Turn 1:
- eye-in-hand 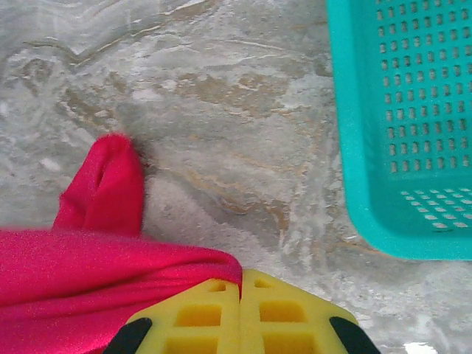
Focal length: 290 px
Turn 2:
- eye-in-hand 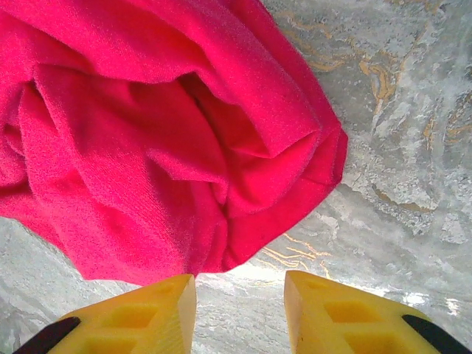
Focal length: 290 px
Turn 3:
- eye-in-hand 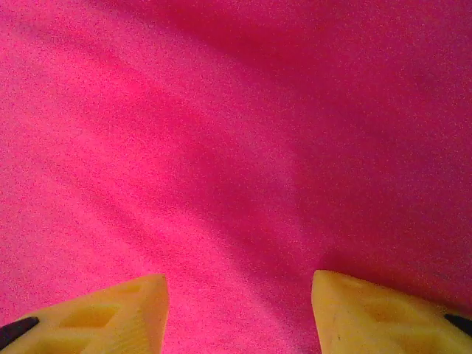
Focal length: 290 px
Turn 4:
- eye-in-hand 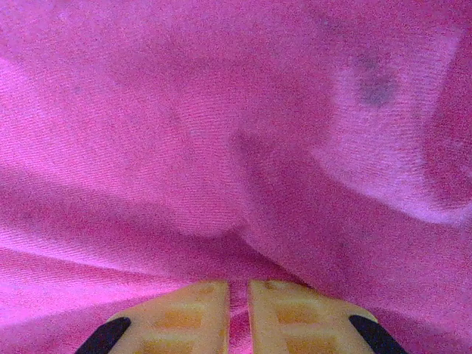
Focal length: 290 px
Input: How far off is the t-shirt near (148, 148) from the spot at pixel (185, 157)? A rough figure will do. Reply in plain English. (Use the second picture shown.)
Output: About 18 millimeters, straight-line.
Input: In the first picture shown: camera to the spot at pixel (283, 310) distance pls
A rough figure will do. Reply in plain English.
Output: Its depth is about 72 millimeters.
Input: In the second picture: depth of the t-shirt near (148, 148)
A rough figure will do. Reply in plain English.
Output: I'd say 122 millimeters.
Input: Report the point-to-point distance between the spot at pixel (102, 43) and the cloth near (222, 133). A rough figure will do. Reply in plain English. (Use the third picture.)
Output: It comes to 66 millimeters.
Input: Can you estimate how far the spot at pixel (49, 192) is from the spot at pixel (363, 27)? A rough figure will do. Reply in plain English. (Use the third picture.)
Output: Around 177 millimeters.
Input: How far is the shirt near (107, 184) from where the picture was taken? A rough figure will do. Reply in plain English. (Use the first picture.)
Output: 308 millimeters, roughly.
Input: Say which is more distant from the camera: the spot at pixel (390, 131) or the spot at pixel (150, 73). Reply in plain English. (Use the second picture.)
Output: Probably the spot at pixel (390, 131).
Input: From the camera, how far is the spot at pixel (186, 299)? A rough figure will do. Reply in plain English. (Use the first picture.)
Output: It's roughly 73 millimeters from the lens.
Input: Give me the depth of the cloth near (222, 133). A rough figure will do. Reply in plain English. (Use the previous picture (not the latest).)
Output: About 105 millimeters from the camera.
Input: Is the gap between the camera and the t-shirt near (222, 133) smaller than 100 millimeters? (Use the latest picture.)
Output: Yes
